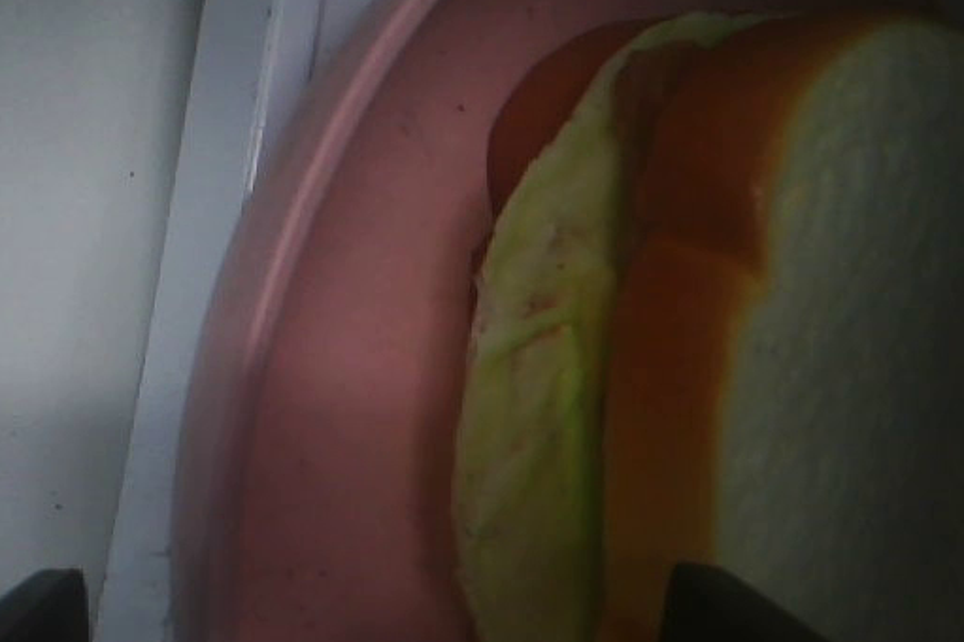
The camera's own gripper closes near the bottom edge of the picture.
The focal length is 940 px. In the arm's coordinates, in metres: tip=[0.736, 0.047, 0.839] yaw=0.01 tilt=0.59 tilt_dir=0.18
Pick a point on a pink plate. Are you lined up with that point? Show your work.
Pink plate: pixel (340, 544)
Where the gripper would land: (245, 539)
Error right in the image ≈ 0.018 m
Error up in the image ≈ -0.005 m
Image right, in the arm's axes = (cos(yaw), sin(yaw)) = (cos(0.01), sin(0.01)) = (1.000, 0.010)
Image up, in the arm's axes = (-sin(yaw), cos(yaw)) = (-0.010, 1.000)
Move = error right · image right + error up · image up = 0.018 · (1.000, 0.010) + (-0.005) · (-0.010, 1.000) = (0.018, -0.005) m
New position = tip + move = (0.736, 0.047) + (0.018, -0.005) = (0.754, 0.042) m
Distance to move = √(0.018² + (-0.005)²) = 0.019 m
Lined up (within 0.02 m)? 0.019 < 0.02, so yes
